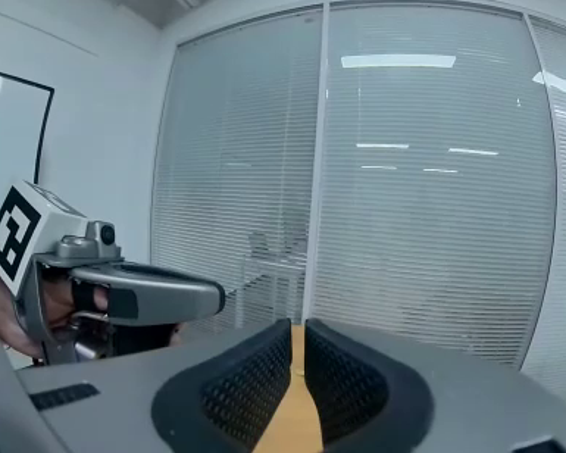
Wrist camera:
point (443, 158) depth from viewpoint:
79.0 centimetres
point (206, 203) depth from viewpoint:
127.6 centimetres
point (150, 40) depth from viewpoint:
133.0 centimetres
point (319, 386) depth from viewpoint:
9.2 centimetres
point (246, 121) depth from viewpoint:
112.8 centimetres
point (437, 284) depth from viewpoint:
84.5 centimetres
